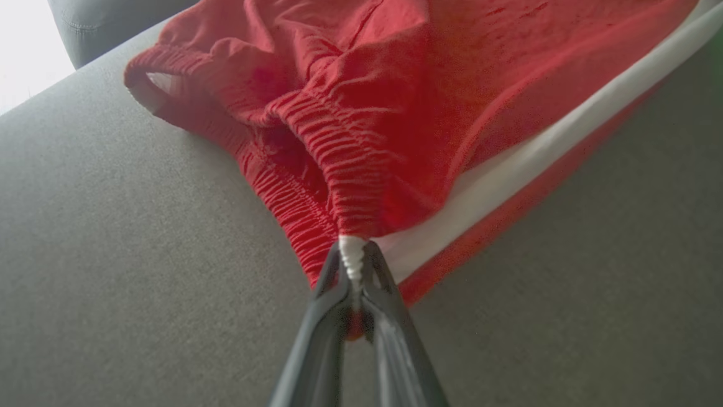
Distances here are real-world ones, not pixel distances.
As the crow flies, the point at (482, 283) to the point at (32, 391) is 8.5 inches.
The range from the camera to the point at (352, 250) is 3.5 inches.
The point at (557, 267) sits 5.3 inches from the camera.
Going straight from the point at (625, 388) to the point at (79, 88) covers 16.0 inches.
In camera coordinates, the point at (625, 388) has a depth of 4.8 inches.
